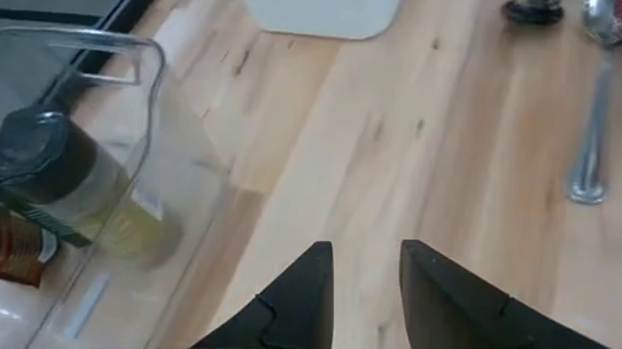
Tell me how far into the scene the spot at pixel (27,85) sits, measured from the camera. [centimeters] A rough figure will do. 32
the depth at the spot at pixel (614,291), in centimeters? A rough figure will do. 21
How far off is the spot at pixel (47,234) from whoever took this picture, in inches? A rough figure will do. 12
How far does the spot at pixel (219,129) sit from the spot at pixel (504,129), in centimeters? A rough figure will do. 20
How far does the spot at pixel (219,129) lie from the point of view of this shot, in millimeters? 349
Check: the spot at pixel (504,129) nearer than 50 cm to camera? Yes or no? yes
